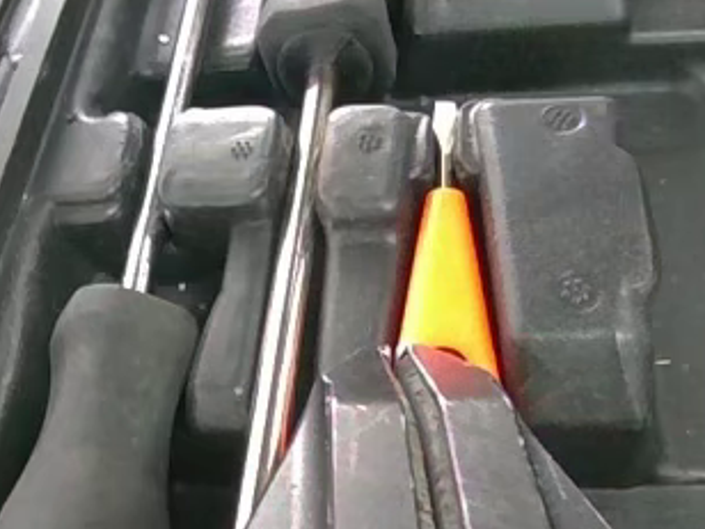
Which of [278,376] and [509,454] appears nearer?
[509,454]

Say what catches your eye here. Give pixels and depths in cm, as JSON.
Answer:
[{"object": "small orange screwdriver", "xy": [445, 271], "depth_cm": 11.3}]

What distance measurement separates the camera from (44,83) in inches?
5.51

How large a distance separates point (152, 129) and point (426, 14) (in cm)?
4.9

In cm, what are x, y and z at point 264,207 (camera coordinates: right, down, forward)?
(-1.2, -0.8, 12.4)

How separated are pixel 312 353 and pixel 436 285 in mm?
18

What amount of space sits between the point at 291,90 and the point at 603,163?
0.054 metres

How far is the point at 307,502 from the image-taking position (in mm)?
68

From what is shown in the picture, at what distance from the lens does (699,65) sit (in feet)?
0.488

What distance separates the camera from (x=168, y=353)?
112mm

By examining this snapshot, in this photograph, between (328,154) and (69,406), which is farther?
(328,154)

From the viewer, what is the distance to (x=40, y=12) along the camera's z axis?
14.9cm

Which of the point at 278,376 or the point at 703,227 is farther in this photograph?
the point at 703,227

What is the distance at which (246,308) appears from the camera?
11.6 centimetres

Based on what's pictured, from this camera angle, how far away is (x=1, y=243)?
123 mm

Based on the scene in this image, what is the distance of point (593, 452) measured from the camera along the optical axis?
106 mm

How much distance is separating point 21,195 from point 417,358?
2.65 inches

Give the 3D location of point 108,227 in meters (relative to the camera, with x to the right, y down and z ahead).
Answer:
(-0.035, -0.005, 0.128)
